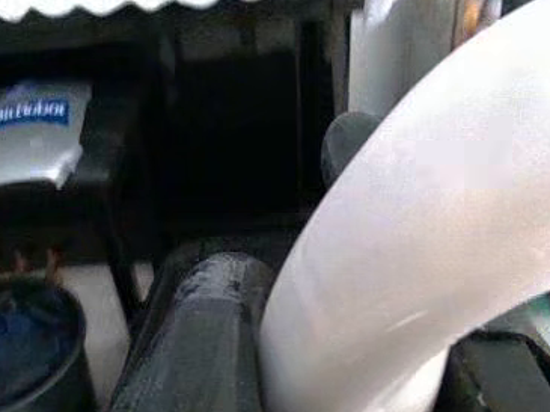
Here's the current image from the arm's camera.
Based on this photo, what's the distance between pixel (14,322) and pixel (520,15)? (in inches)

approximately 35.4 in

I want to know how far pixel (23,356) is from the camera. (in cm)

approximately 80.8 cm

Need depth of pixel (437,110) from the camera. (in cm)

approximately 6.3 cm

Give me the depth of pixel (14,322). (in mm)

approximately 846 mm

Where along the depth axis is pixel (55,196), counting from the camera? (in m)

approximately 0.799 m

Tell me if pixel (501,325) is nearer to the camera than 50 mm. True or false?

false

